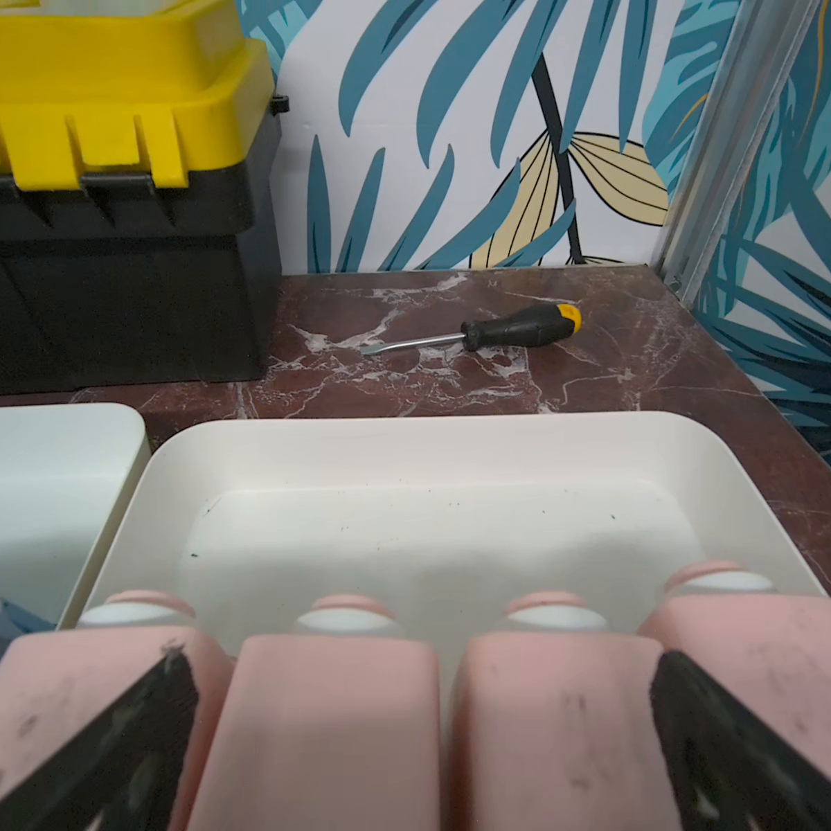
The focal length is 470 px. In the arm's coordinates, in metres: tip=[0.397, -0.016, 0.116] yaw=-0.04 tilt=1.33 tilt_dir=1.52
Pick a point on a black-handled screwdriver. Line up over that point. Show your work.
Black-handled screwdriver: at (540, 324)
Going straight down, the gripper lands at: (421, 718)
Error right in the picture: about 0.085 m
Error up in the picture: about 0.254 m
Picture right, in the arm's axes = (cos(yaw), sin(yaw)) = (cos(-0.04), sin(-0.04)) = (0.999, -0.040)
Picture up, in the arm's axes = (-sin(yaw), cos(yaw)) = (0.040, 0.999)
Move = error right * picture right + error up * picture up = 0.085 * (0.999, -0.040) + 0.254 * (0.040, 0.999) = (0.095, 0.250) m
Goal = tip + move = (0.397, -0.016) + (0.095, 0.250) = (0.492, 0.234) m
Length of the move = sqrt(0.095^2 + 0.250^2) = 0.267 m
Already lined up (within 0.02 m)? 0.267 >= 0.02, so no
